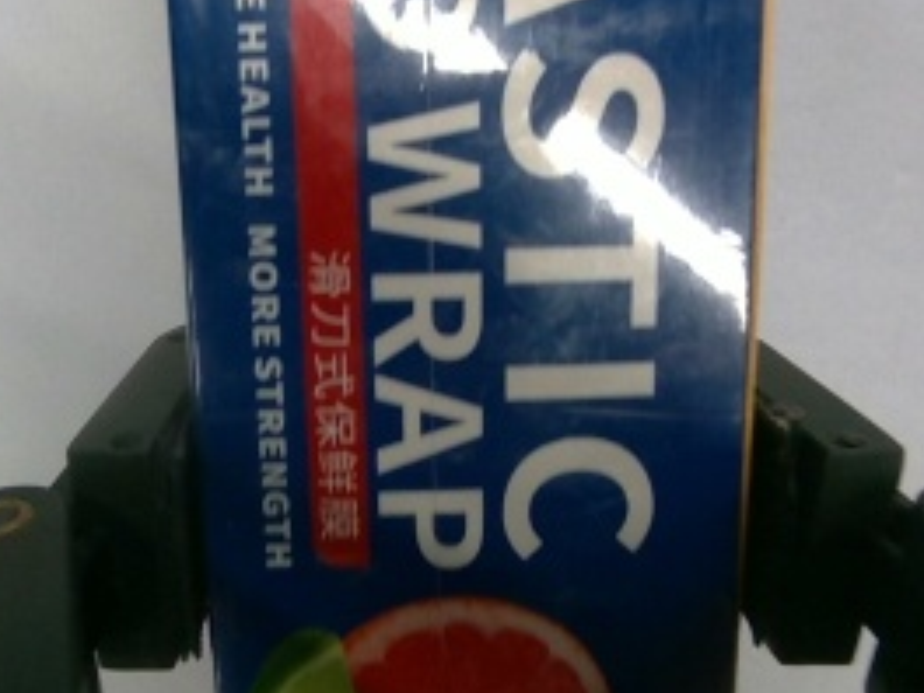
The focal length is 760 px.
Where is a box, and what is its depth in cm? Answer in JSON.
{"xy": [474, 348], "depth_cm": 5.9}
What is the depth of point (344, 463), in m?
0.06
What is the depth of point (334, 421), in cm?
6.0
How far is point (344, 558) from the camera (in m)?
0.06
